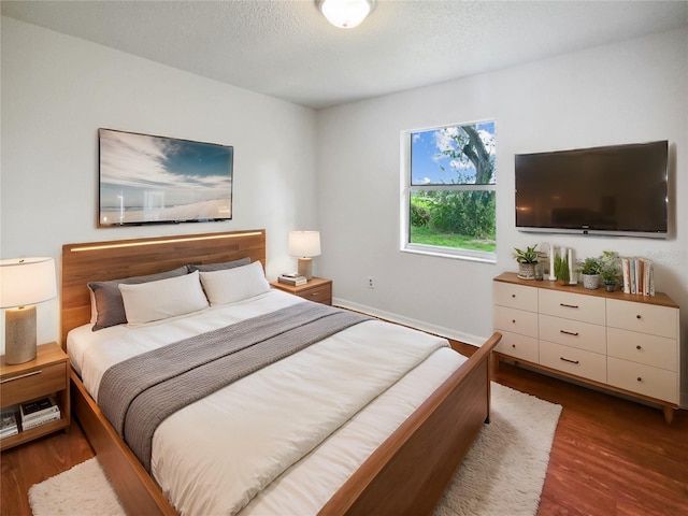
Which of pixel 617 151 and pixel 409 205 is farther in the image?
pixel 409 205

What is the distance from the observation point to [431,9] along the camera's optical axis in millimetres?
2186

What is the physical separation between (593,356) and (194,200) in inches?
138

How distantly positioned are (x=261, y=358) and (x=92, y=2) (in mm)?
2354

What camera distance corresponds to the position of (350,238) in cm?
442

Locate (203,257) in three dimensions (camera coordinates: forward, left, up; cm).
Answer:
(337, 134, 1)

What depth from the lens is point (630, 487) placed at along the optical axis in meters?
1.79

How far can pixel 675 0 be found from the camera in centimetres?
207

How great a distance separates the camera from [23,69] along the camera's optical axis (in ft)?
7.66

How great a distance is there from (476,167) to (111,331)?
3.42 meters

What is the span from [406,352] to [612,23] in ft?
8.34

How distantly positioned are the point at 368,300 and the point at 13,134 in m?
3.47

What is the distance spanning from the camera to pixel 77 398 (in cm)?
221

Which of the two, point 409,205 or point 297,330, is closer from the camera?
point 297,330

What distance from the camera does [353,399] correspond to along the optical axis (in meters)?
1.61

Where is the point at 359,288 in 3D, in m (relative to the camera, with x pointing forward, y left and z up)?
(4.42, -0.19, -0.38)

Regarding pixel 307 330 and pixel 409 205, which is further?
pixel 409 205

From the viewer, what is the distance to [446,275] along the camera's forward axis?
3.66 metres

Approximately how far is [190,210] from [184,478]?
2512mm

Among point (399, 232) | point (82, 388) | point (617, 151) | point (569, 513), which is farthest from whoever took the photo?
point (399, 232)

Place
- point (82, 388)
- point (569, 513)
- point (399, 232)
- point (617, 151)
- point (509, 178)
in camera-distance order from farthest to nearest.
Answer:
point (399, 232) → point (509, 178) → point (617, 151) → point (82, 388) → point (569, 513)

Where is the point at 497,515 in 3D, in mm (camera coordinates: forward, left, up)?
(1628, -705, -1186)

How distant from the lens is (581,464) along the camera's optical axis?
1.95 m
